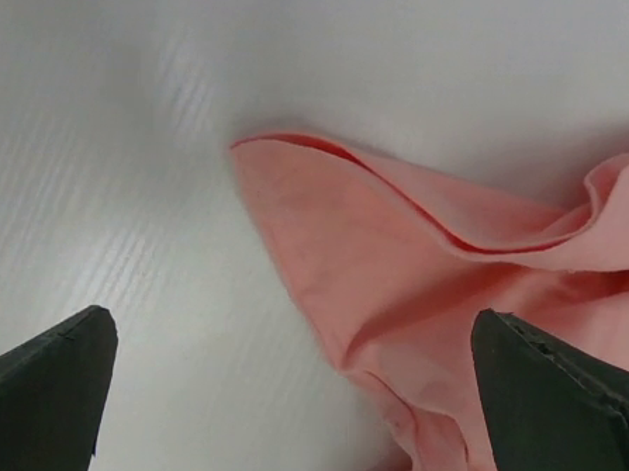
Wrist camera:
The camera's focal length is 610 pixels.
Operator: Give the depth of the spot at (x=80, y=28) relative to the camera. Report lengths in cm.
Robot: 18 centimetres
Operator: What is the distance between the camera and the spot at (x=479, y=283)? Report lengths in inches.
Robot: 10 inches
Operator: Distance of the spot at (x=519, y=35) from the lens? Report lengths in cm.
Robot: 23 centimetres
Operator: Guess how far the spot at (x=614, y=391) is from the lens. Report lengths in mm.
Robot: 90 millimetres
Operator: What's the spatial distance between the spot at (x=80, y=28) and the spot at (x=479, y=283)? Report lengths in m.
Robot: 0.17 metres
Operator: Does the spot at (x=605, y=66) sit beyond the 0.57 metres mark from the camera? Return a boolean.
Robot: False
